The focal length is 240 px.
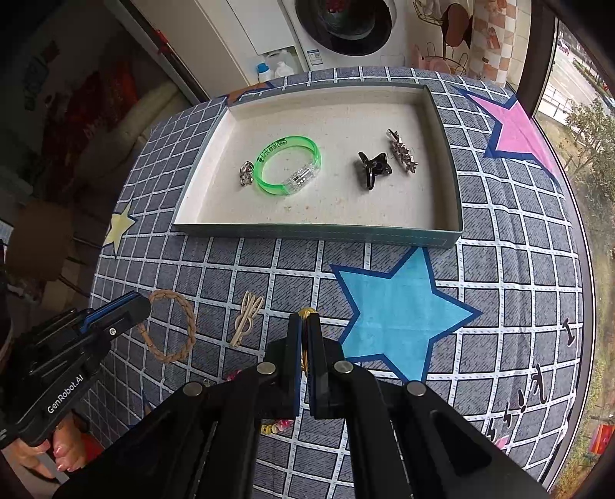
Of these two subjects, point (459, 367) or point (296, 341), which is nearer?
point (296, 341)

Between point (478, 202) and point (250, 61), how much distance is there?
1.323 m

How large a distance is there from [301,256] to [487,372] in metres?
0.203

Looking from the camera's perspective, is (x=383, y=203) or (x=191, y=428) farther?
(x=383, y=203)

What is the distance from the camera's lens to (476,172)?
186mm

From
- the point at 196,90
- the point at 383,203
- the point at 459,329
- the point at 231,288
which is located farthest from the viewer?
the point at 196,90

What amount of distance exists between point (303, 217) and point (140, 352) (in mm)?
273

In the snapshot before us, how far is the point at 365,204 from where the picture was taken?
8.35 inches

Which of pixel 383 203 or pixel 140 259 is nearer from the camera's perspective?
pixel 383 203

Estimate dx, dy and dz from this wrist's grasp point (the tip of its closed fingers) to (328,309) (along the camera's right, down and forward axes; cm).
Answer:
(2.2, 0.4, 6.8)

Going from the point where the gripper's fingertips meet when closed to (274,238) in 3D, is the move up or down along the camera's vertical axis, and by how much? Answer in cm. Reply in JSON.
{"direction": "up", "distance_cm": 5.9}

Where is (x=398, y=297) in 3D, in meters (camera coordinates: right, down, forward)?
(0.080, 0.029, 0.183)

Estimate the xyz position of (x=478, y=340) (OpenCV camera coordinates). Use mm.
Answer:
(148, 66, 149)

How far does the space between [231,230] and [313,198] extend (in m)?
0.087

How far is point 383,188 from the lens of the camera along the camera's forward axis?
0.211 meters

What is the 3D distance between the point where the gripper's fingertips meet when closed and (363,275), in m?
0.089

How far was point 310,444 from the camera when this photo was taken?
163mm

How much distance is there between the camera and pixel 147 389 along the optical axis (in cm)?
22.7

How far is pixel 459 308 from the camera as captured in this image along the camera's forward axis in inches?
6.41

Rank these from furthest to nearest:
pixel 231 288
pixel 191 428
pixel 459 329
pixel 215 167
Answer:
pixel 215 167
pixel 231 288
pixel 459 329
pixel 191 428

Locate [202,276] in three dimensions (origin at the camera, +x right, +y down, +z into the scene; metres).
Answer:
(-0.109, 0.017, 0.247)

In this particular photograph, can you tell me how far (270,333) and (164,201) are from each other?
0.265m

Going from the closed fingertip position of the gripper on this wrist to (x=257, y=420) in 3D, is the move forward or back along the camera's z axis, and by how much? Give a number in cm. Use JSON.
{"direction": "back", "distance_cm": 7.2}

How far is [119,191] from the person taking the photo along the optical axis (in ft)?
3.800

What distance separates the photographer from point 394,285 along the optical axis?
7.34 inches

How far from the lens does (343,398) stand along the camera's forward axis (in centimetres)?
6.8

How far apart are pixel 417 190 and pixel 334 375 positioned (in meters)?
0.192
